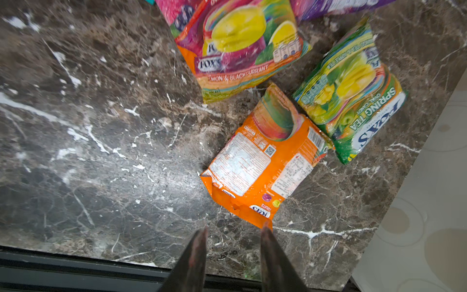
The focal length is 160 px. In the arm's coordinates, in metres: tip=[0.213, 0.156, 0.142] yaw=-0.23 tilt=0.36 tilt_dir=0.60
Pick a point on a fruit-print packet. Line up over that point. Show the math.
Fruit-print packet: at (237, 39)
Going straight down, the gripper lands at: (210, 168)
Gap right in the picture ≈ 0.025 m
Gap up in the picture ≈ 0.130 m
Picture right, in the arm's axes = (cos(yaw), sin(yaw)) = (cos(-0.23), sin(-0.23)) = (0.974, -0.228)
Picture up, in the arm's axes = (-sin(yaw), cos(yaw)) = (0.228, 0.974)
Move = gap right × picture right + gap up × picture up = 0.025 × (0.974, -0.228) + 0.130 × (0.228, 0.974) = (0.054, 0.121) m
Target = tip + move = (0.213, 0.156) + (0.054, 0.121) = (0.267, 0.277) m
Length of the move = √(0.054² + 0.121²) = 0.133 m
Lined up to begin with (within 0.02 m)? 0.133 ≥ 0.02, so no
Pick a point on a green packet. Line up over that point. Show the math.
Green packet: at (351, 94)
Going straight down, the gripper lands at: (210, 168)
Gap right in the picture ≈ 0.197 m
Gap up in the picture ≈ 0.089 m
Picture right, in the arm's axes = (cos(yaw), sin(yaw)) = (cos(-0.23), sin(-0.23)) = (0.974, -0.228)
Picture up, in the arm's axes = (-sin(yaw), cos(yaw)) = (0.228, 0.974)
Move = gap right × picture right + gap up × picture up = 0.197 × (0.974, -0.228) + 0.089 × (0.228, 0.974) = (0.212, 0.042) m
Target = tip + move = (0.213, 0.156) + (0.212, 0.042) = (0.425, 0.198) m
Length of the move = √(0.212² + 0.042²) = 0.216 m
Lined up to begin with (within 0.02 m)? 0.216 ≥ 0.02, so no
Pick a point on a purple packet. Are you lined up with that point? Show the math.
Purple packet: at (309, 9)
Going straight down, the gripper lands at: (210, 168)
Gap right in the picture ≈ 0.111 m
Gap up in the picture ≈ 0.171 m
Picture right, in the arm's axes = (cos(yaw), sin(yaw)) = (cos(-0.23), sin(-0.23)) = (0.974, -0.228)
Picture up, in the arm's axes = (-sin(yaw), cos(yaw)) = (0.228, 0.974)
Move = gap right × picture right + gap up × picture up = 0.111 × (0.974, -0.228) + 0.171 × (0.228, 0.974) = (0.147, 0.141) m
Target = tip + move = (0.213, 0.156) + (0.147, 0.141) = (0.360, 0.297) m
Length of the move = √(0.147² + 0.141²) = 0.204 m
Lined up (within 0.02 m)? 0.204 ≥ 0.02, so no
